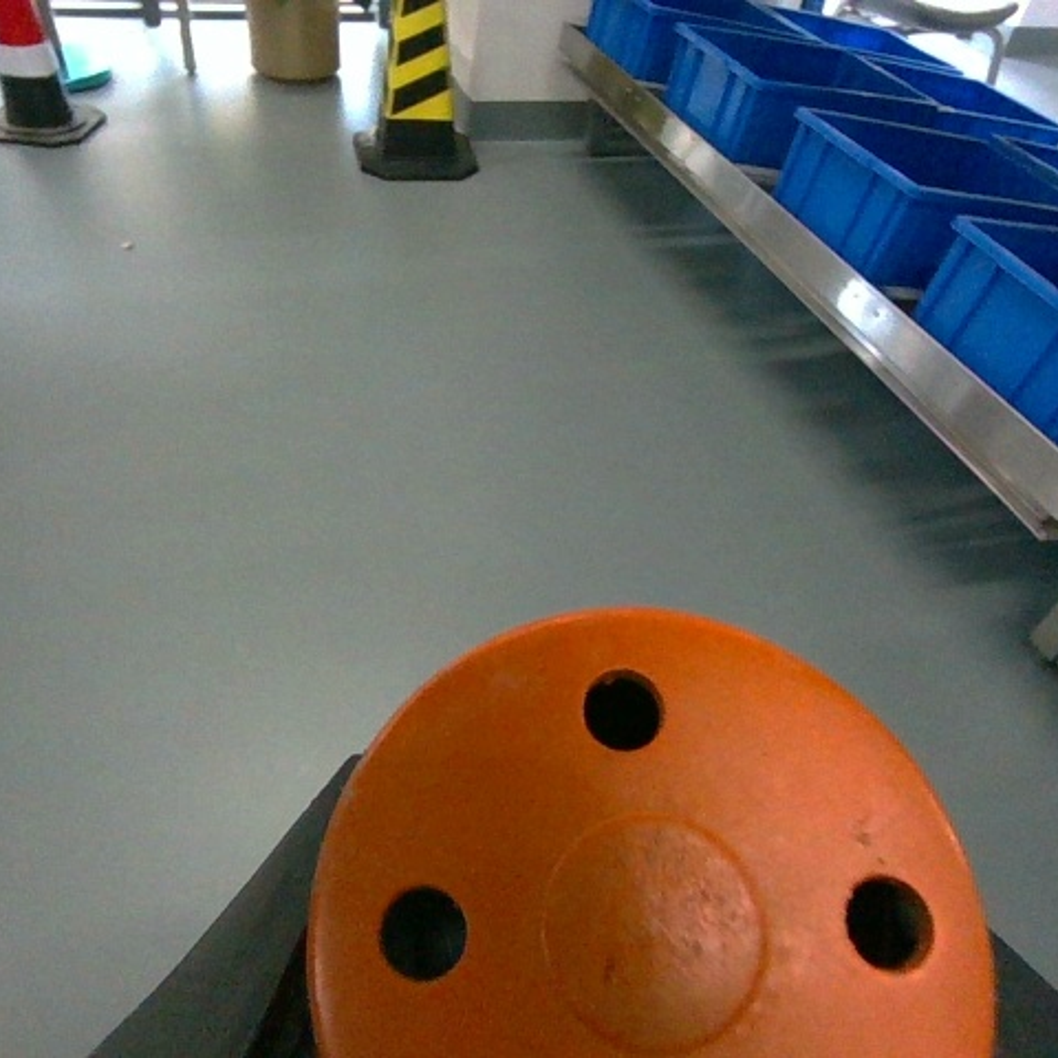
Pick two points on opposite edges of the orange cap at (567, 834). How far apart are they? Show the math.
Real span ≈ 5.3 cm
Edge pixels: (327, 834), (953, 834)
Span in pixels = 953 - 327 = 626 px
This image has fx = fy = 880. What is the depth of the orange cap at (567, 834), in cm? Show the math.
Distance from the camera = focal length · real span / span in pixels = 880 · 5.3 / 626 = 7.5 cm
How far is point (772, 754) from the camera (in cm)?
7.5
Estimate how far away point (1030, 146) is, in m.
1.886
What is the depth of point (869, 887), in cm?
7.4
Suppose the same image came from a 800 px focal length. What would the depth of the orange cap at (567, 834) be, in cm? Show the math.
Distance from the camera = focal length · real span / span in pixels = 800 · 5.3 / 626 = 6.8 cm
